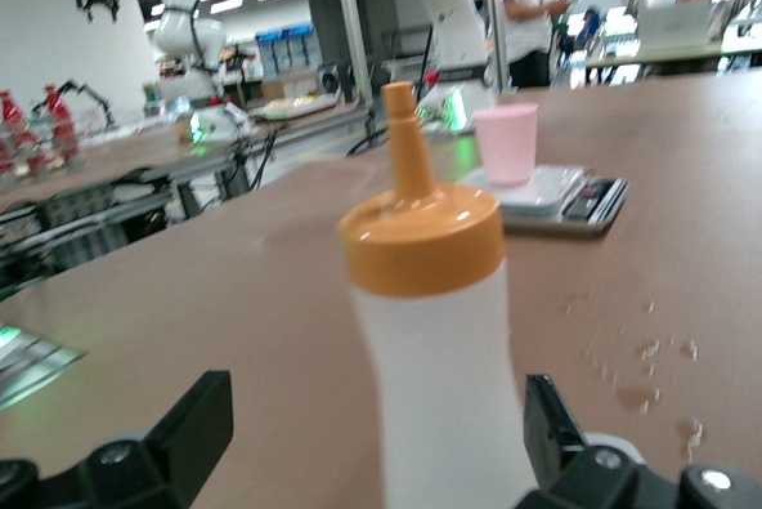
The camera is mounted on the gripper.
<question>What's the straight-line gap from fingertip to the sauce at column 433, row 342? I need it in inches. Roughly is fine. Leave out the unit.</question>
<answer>1</answer>
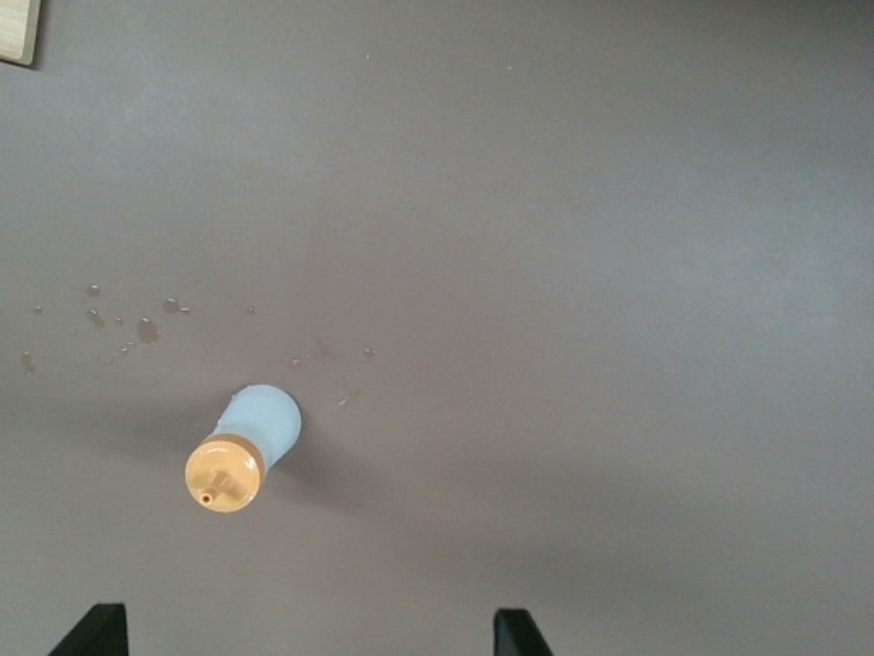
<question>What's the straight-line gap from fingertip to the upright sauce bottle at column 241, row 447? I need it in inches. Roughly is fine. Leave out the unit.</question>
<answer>11</answer>
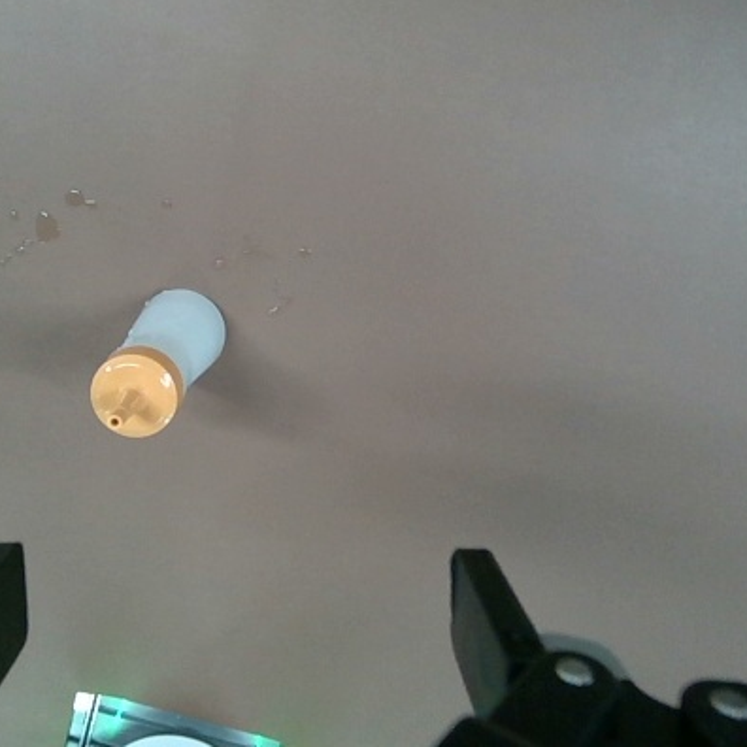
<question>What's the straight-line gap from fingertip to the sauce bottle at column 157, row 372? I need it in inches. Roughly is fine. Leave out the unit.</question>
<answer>11</answer>
